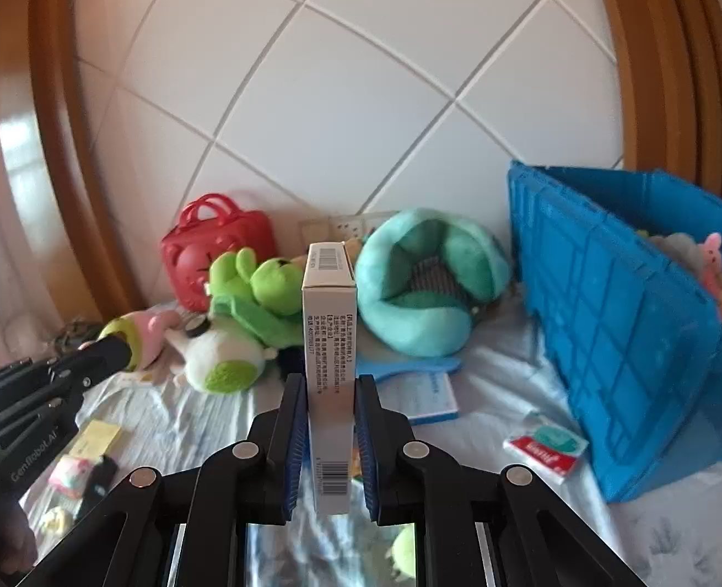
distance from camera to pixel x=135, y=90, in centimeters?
About 69.6 centimeters
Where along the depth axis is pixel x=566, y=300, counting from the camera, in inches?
About 14.8 inches
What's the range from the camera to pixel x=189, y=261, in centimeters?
About 77.2 centimeters
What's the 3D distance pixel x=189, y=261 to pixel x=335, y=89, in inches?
About 21.7 inches
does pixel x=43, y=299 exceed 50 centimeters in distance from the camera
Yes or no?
Yes
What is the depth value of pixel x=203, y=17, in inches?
About 23.5 inches
